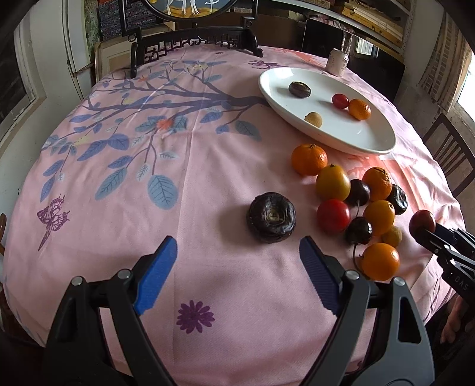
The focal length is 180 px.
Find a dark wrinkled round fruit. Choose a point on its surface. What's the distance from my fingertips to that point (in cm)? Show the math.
Where the fingertips would meet: pixel (237, 235), depth ≈ 13.1 cm
Dark wrinkled round fruit: pixel (271, 219), depth ≈ 13.6 cm
Forward = object depth − fingertip depth = 13.6 − 13.1 = 0.5 cm
Right of the fingertips ≈ 2.6 cm
Down from the fingertips ≈ -1.1 cm
Straight-line distance = √(forward² + right² + down²) = √(0.5² + 2.6² + (-1.1)²) = 2.9 cm
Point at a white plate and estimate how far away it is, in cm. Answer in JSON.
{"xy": [371, 136], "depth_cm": 24.3}
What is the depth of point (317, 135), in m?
0.19
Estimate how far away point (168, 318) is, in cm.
9.9
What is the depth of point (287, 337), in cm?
9.5
